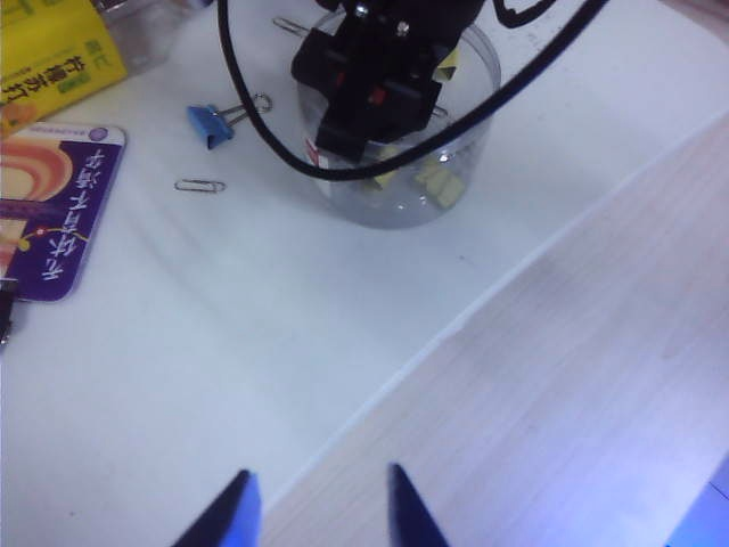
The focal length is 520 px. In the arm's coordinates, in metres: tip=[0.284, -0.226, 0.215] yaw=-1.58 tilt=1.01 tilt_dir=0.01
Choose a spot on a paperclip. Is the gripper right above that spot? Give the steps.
Paperclip: at (201, 184)
Going straight down, the gripper lands at: (356, 534)
Error right in the picture: about -0.094 m
Error up in the picture: about 0.171 m
Picture right, in the arm's axes = (cos(yaw), sin(yaw)) = (cos(-1.58), sin(-1.58)) = (-0.009, -1.000)
Picture up, in the arm's axes = (-sin(yaw), cos(yaw)) = (1.000, -0.009)
Move = error right * picture right + error up * picture up = -0.094 * (-0.009, -1.000) + 0.171 * (1.000, -0.009) = (0.172, 0.092) m
New position = tip + move = (0.284, -0.226) + (0.172, 0.092) = (0.456, -0.134) m
Length of the move = sqrt(0.172^2 + 0.092^2) = 0.195 m
Lined up (within 0.02 m)? 0.195 >= 0.02, so no
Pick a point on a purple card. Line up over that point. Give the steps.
Purple card: at (51, 211)
Going straight down, the gripper lands at: (356, 534)
Error right in the picture: about -0.167 m
Error up in the picture: about 0.146 m
Picture right, in the arm's axes = (cos(yaw), sin(yaw)) = (cos(-1.58), sin(-1.58)) = (-0.009, -1.000)
Picture up, in the arm's axes = (-sin(yaw), cos(yaw)) = (1.000, -0.009)
Move = error right * picture right + error up * picture up = -0.167 * (-0.009, -1.000) + 0.146 * (1.000, -0.009) = (0.148, 0.166) m
New position = tip + move = (0.284, -0.226) + (0.148, 0.166) = (0.432, -0.060) m
Length of the move = sqrt(0.148^2 + 0.166^2) = 0.222 m
Lined up before moving (within 0.02 m)? 0.222 >= 0.02, so no
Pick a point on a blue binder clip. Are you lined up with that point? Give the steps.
Blue binder clip: at (210, 123)
Going straight down, the gripper lands at: (356, 534)
Error right in the picture: about -0.092 m
Error up in the picture: about 0.208 m
Picture right, in the arm's axes = (cos(yaw), sin(yaw)) = (cos(-1.58), sin(-1.58)) = (-0.009, -1.000)
Picture up, in the arm's axes = (-sin(yaw), cos(yaw)) = (1.000, -0.009)
Move = error right * picture right + error up * picture up = -0.092 * (-0.009, -1.000) + 0.208 * (1.000, -0.009) = (0.209, 0.090) m
New position = tip + move = (0.284, -0.226) + (0.209, 0.090) = (0.493, -0.136) m
Length of the move = sqrt(0.209^2 + 0.090^2) = 0.228 m
Lined up (within 0.02 m)? 0.228 >= 0.02, so no
